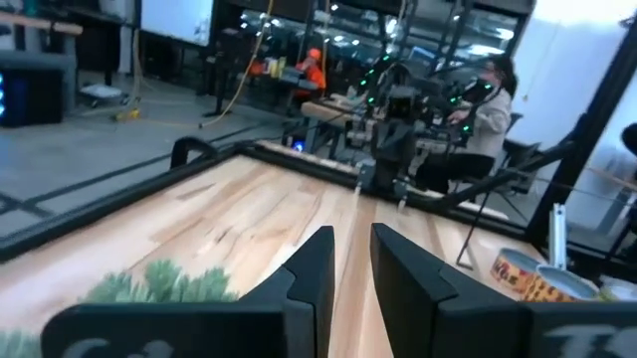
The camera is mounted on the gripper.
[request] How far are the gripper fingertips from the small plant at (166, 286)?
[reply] I estimate 11.4 cm.
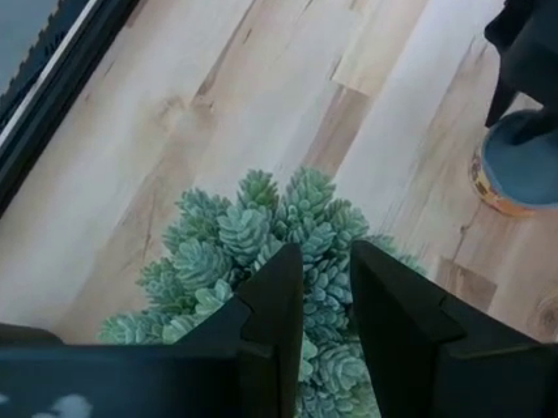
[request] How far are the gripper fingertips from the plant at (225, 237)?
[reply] I estimate 7.7 cm.
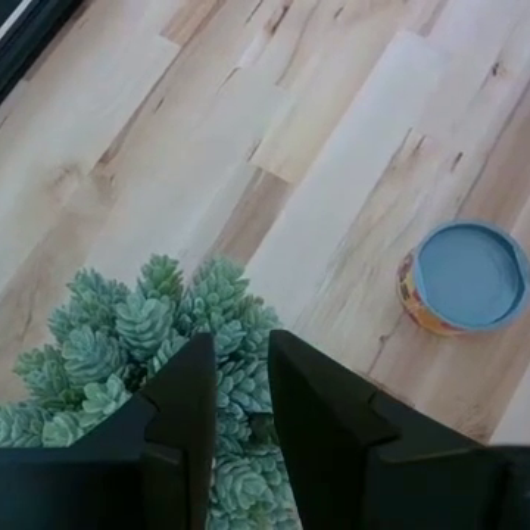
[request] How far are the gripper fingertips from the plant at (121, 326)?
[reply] I estimate 7.8 cm.
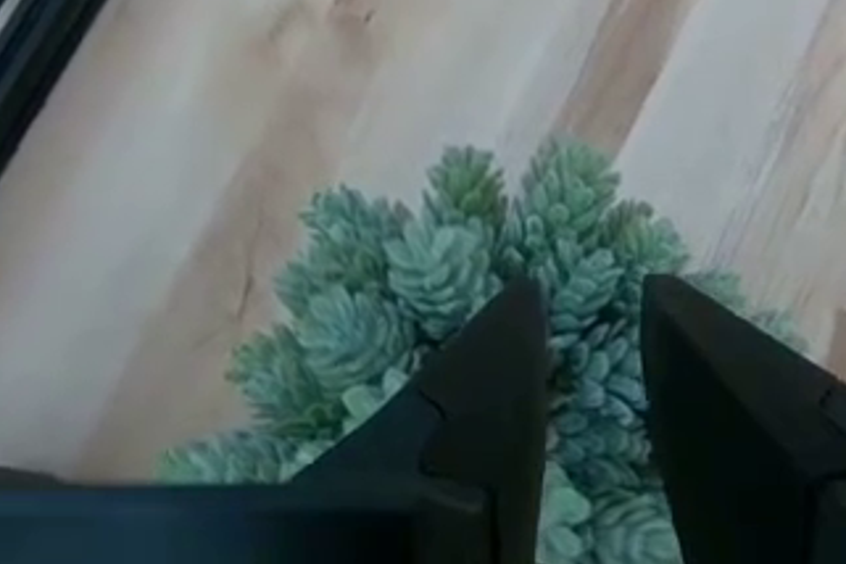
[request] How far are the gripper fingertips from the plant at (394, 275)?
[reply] I estimate 7.8 cm.
